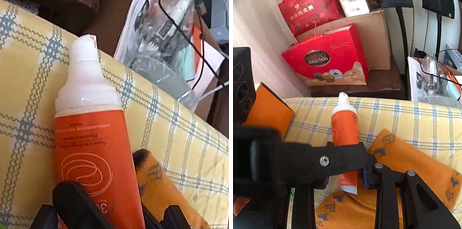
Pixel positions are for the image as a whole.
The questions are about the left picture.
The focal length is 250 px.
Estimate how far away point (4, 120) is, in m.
0.111
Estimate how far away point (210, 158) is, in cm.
24.6
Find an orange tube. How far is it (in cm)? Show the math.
Location: (92, 149)
Endpoints: (55, 166), (131, 152)
Apparent span = √((131 - 55)² + (166 - 152)²) = 77 px
Real span ≈ 3.8 cm
Distance = focal length · real span / apparent span = 250 · 3.8 / 77 = 12.3 cm
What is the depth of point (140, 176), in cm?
15.0
